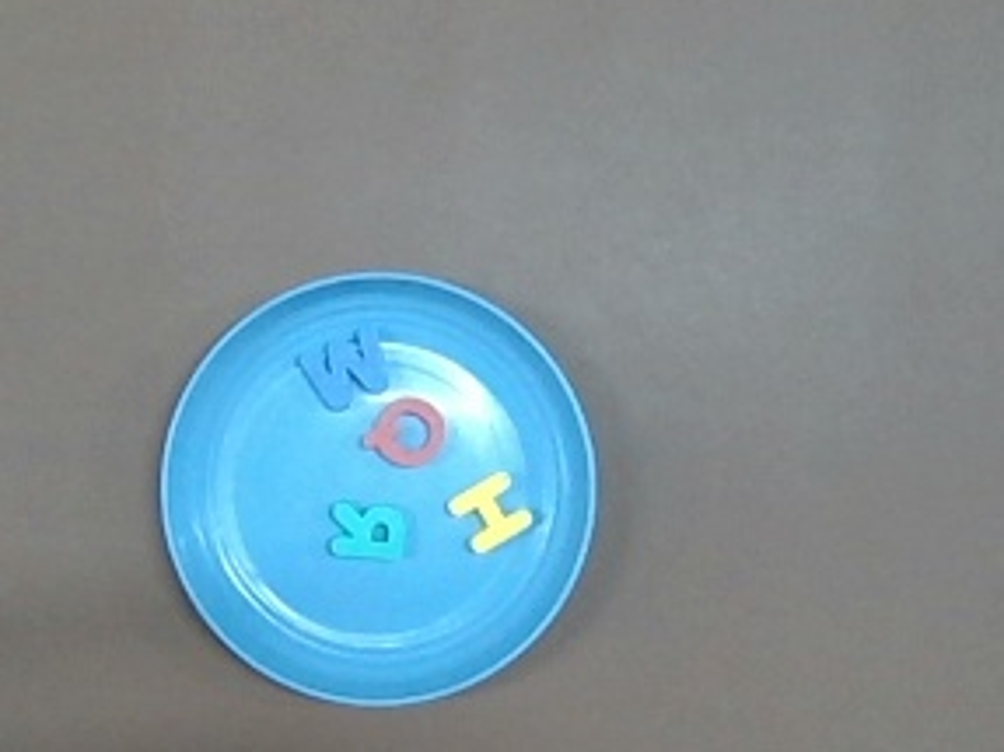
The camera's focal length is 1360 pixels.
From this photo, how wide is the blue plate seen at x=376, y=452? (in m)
Around 0.196 m.
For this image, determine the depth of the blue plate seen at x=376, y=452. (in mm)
Around 633 mm.
